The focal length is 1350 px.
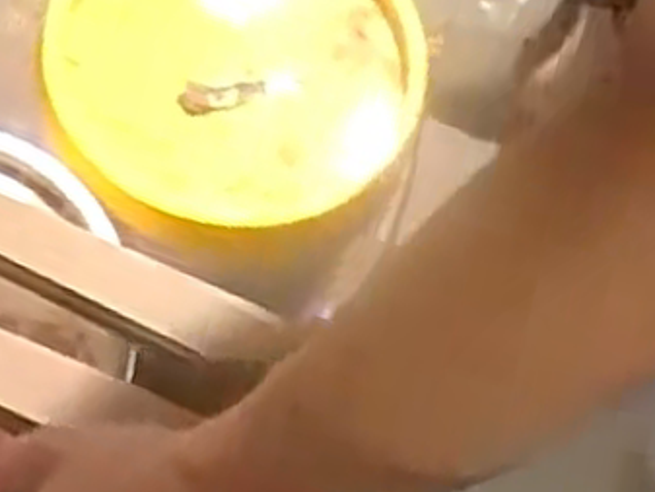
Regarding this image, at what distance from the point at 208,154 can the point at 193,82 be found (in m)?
0.061

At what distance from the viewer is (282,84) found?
105.1 centimetres

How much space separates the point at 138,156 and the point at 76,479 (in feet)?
1.826

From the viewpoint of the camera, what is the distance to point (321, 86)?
1.052m

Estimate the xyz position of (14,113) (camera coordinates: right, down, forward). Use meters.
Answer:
(-0.345, -0.146, 1.465)

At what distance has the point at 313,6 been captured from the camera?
1073mm

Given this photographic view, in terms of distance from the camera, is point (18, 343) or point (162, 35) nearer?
point (18, 343)

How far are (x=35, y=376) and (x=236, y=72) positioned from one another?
11.32 inches

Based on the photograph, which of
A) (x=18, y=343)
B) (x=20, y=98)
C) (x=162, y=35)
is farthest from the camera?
(x=20, y=98)

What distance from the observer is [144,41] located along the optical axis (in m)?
1.040

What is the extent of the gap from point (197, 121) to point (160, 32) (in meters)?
0.080

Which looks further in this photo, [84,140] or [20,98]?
[20,98]

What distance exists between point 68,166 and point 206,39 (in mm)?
156

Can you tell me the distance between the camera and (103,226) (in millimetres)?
983

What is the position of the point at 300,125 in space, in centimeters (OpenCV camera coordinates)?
(-2.1, -9.3, 104.2)

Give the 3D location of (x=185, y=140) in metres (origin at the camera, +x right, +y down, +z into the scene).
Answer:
(-0.108, -0.080, 1.023)

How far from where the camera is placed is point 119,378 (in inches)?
36.74

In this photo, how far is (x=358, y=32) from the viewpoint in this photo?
41.88 inches

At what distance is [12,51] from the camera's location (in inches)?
58.15

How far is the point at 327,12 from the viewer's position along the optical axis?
1.071m

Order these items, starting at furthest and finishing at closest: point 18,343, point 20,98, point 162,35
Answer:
point 20,98 → point 162,35 → point 18,343

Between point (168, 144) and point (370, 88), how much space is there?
0.163m
